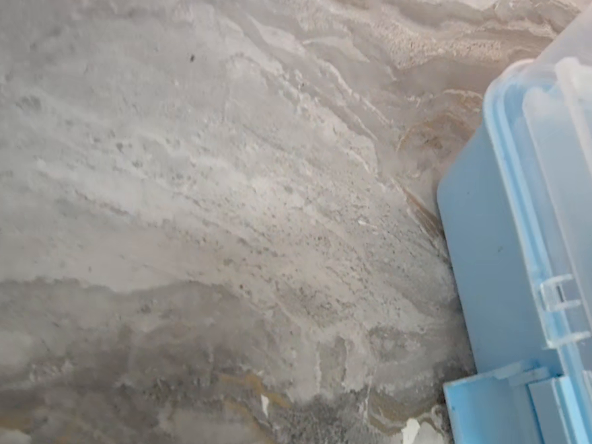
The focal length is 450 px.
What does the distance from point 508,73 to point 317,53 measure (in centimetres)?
11.7

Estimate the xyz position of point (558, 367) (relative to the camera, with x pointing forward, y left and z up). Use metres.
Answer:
(0.138, -0.091, -0.048)

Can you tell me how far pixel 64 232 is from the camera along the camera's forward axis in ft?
0.671

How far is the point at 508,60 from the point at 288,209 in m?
0.189

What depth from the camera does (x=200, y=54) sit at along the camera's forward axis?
24.7cm

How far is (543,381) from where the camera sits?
0.458 ft

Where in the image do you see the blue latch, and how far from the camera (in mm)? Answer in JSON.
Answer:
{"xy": [514, 440], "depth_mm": 155}

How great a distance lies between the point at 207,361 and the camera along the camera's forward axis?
19.1 centimetres

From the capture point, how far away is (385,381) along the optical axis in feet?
0.639

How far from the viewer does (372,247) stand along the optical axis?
21.9 centimetres

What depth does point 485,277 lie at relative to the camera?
18.6 cm

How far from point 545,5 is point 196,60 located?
10.33 inches

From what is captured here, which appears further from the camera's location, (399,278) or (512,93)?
(399,278)

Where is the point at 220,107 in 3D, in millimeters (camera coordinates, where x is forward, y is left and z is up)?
(237, 32, 51)

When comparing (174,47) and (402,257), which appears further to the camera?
(174,47)

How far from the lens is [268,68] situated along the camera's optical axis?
25.1 centimetres

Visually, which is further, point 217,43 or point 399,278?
point 217,43

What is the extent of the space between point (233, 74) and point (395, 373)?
0.518ft
